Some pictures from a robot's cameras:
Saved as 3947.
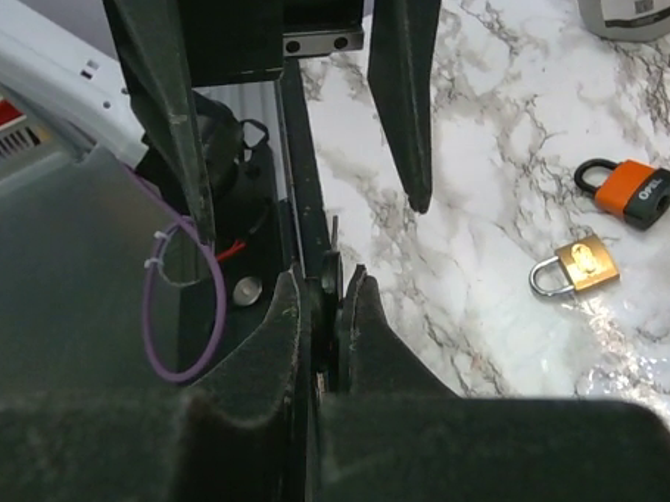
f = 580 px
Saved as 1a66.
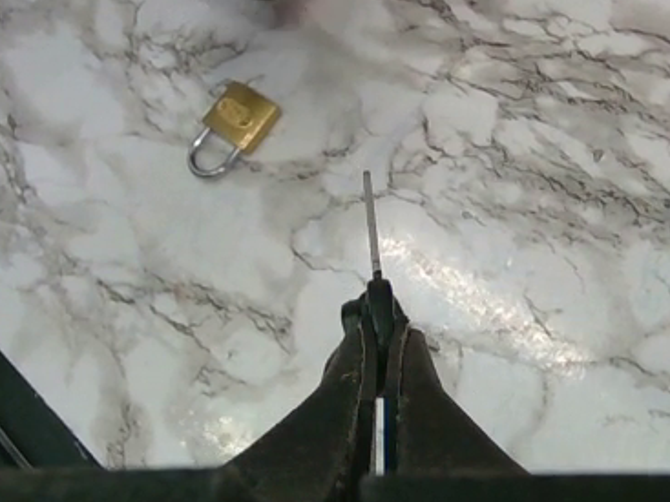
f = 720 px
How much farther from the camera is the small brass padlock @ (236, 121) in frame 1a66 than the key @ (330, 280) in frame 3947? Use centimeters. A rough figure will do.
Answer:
26 centimeters.
